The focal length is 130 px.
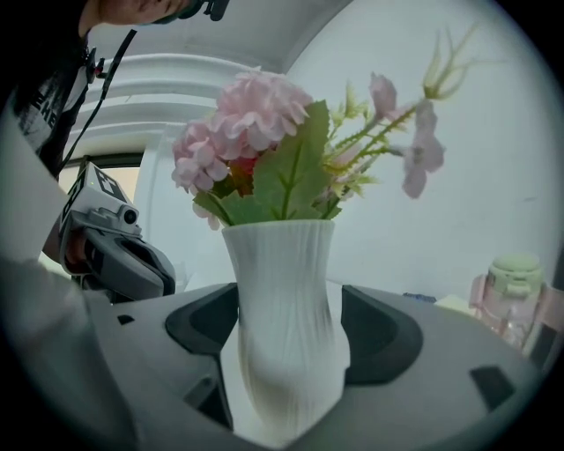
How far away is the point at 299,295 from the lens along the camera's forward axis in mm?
62

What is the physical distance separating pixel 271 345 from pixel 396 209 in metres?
0.448

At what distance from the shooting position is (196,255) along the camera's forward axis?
31.06 inches

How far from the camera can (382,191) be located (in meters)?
0.364

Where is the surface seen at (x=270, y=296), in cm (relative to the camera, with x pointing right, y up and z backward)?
(-0.7, -3.7, -6.2)

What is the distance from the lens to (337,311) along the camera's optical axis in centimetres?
32.7

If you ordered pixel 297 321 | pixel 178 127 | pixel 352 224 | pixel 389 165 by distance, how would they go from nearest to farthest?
pixel 297 321
pixel 389 165
pixel 352 224
pixel 178 127

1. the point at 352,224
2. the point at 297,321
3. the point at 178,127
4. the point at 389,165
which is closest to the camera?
the point at 297,321

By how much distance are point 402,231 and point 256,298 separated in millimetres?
436

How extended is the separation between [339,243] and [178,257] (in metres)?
0.961

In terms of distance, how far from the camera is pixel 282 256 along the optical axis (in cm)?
6.1

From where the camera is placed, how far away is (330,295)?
432 mm

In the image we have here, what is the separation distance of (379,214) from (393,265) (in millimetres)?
167

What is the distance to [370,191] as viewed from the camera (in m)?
0.402

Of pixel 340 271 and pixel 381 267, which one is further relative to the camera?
pixel 340 271

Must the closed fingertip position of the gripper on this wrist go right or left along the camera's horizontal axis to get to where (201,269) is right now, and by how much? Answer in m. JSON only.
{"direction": "left", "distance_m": 0.561}

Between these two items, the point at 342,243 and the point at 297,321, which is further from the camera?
the point at 342,243

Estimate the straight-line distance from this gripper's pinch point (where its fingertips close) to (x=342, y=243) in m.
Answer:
0.469

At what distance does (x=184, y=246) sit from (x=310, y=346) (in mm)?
982

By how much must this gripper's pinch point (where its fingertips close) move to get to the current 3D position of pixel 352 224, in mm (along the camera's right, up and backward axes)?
(261, 49, -361)

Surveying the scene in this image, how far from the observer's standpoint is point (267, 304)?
6.2 centimetres

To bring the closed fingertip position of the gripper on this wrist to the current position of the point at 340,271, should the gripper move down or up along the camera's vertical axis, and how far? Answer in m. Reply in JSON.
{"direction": "down", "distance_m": 0.150}

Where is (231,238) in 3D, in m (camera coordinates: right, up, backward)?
(-0.029, -0.008, -0.070)

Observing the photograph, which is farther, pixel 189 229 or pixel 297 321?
pixel 189 229

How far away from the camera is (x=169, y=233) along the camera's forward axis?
0.719 meters

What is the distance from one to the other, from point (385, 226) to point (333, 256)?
0.832ft

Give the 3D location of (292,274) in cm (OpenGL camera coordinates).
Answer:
(0.3, -2.5, -6.1)
